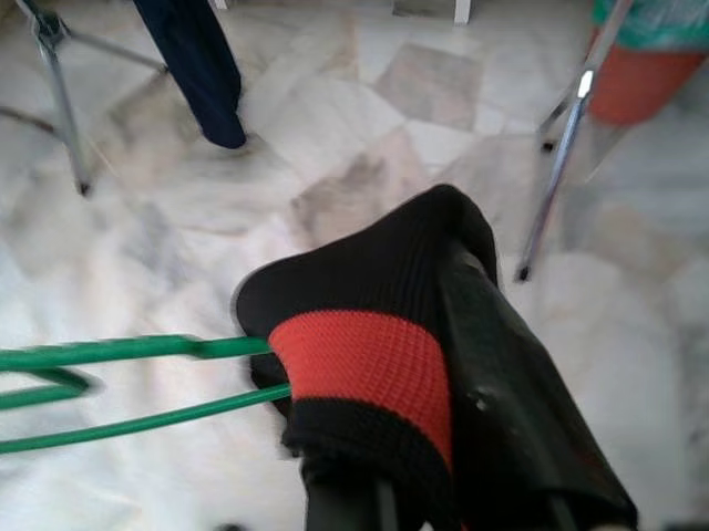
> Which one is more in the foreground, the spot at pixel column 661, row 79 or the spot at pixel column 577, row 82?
The spot at pixel column 577, row 82.
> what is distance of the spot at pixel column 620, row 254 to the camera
90.4 cm.
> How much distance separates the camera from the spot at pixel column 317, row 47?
125.7 cm.
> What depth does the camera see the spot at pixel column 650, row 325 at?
85.0 cm.
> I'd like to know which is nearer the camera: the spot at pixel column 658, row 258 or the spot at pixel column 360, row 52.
The spot at pixel column 658, row 258.
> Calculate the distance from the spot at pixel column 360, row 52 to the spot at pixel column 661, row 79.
71.8 cm.
